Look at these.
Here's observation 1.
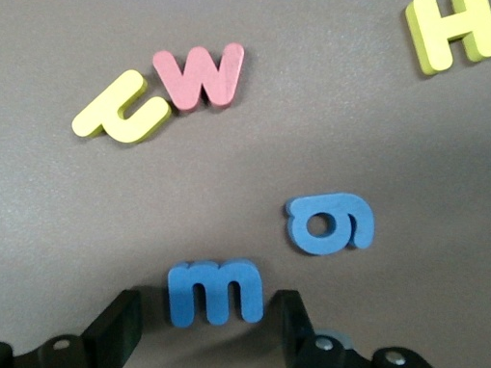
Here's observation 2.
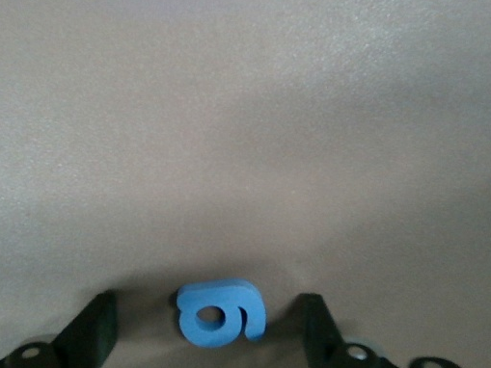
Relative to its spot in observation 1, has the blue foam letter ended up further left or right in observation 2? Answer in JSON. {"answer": "left"}
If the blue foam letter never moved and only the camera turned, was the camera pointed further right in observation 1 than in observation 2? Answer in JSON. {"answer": "no"}
